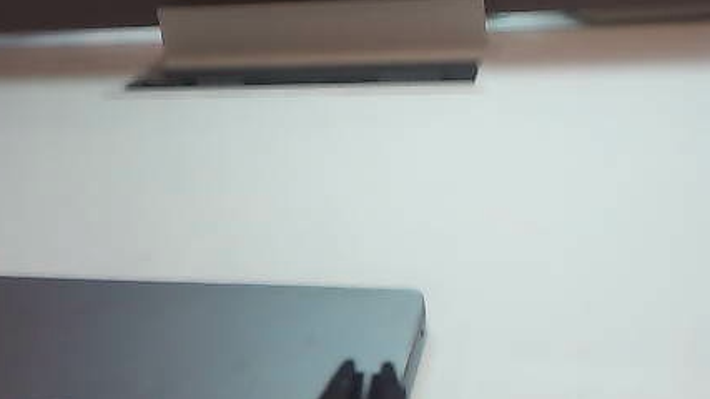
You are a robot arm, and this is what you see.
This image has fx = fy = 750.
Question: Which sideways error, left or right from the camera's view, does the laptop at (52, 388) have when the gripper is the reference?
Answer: left

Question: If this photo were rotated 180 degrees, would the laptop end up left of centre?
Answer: no

